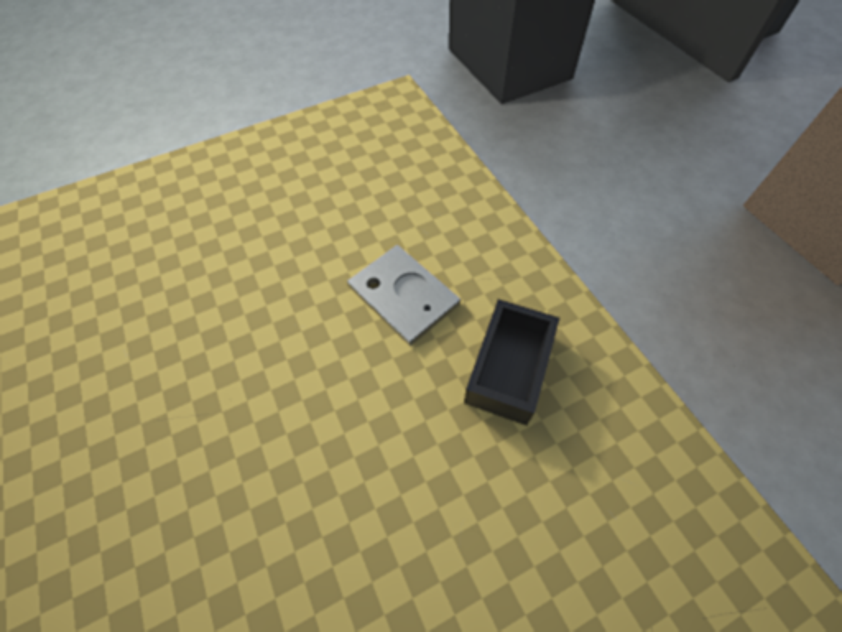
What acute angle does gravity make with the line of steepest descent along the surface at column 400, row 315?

89°

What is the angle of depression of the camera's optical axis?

60°

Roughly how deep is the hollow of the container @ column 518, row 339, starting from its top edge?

3 cm

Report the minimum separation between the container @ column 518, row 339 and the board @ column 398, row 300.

3 cm

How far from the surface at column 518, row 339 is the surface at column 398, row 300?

12 cm

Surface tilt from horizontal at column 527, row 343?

0°

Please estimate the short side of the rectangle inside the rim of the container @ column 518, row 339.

4 cm

